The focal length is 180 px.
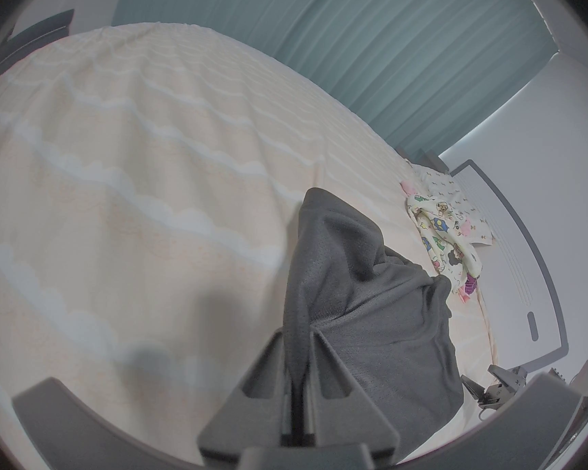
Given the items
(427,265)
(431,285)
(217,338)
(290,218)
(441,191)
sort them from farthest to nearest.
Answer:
(441,191) → (427,265) → (431,285) → (290,218) → (217,338)

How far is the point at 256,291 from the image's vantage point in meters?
0.104

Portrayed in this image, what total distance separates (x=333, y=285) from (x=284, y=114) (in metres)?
0.295

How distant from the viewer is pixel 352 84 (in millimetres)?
1049

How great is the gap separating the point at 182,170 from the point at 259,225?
0.237 feet

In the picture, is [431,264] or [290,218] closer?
[290,218]

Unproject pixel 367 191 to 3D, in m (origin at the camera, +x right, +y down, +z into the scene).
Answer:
(0.131, -0.079, 0.298)

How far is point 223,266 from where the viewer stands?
10.1 cm

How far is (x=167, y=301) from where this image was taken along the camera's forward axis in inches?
2.94

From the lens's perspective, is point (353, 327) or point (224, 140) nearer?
point (353, 327)

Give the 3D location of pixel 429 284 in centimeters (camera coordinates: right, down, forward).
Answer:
(21.0, 7.6, 22.6)

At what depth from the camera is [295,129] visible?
262 mm

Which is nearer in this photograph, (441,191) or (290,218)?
(290,218)

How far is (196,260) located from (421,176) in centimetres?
135.5

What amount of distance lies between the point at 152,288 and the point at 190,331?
2.9 cm

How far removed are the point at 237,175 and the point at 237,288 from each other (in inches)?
3.70

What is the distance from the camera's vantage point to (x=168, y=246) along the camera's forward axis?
0.289ft

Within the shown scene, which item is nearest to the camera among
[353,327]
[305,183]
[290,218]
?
[353,327]

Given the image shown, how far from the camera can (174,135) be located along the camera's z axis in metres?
0.125

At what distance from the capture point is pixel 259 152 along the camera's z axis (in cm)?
17.4

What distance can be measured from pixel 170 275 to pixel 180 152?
10.0 centimetres

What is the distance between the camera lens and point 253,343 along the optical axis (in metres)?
0.087

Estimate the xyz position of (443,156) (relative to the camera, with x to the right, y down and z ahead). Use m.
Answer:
(1.408, -0.748, 1.281)
